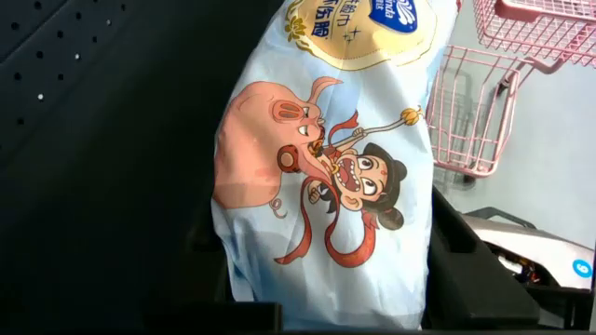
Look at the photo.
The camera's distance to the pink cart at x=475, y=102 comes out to 123 cm.
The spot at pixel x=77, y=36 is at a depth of 28 cm.
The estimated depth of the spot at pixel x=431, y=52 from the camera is 11 cm.
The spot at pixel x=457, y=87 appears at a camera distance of 121 cm.
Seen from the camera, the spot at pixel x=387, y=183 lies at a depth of 9 cm.
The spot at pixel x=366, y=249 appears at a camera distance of 8 cm.
